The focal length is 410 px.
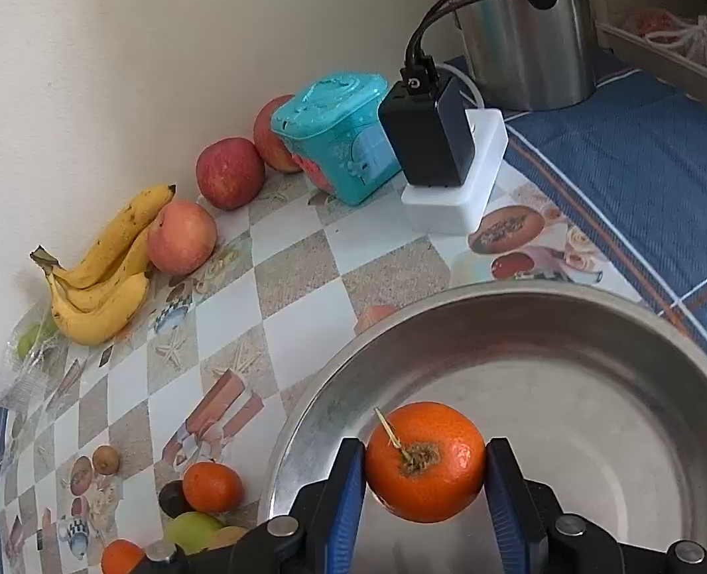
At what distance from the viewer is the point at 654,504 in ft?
0.410

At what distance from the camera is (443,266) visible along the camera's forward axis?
0.837 ft

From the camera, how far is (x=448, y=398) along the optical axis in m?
0.202

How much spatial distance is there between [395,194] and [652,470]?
0.263m

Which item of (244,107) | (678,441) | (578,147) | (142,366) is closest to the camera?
(678,441)

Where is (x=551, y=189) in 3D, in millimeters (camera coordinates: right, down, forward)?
(135, -73, 256)

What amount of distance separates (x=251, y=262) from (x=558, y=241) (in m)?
0.243

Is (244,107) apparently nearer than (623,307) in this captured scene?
No

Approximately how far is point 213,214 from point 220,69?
165 millimetres

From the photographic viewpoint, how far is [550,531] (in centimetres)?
6.5

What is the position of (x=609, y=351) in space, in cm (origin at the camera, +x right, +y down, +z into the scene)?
(12.2, 2.8, 16.5)

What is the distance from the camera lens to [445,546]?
16.0 cm

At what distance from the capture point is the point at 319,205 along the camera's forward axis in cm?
35.0

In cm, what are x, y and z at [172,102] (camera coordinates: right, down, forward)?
(-21.1, -21.3, 39.8)

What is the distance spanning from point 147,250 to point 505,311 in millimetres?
333

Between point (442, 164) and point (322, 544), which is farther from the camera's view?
point (442, 164)

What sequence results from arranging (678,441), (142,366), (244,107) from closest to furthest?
(678,441)
(142,366)
(244,107)

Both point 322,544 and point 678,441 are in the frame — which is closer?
point 322,544

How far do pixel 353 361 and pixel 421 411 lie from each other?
9.5 centimetres

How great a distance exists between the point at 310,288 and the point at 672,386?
0.237 m

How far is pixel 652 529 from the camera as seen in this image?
0.390ft

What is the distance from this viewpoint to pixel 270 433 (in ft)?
0.788

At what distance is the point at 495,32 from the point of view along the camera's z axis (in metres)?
0.285
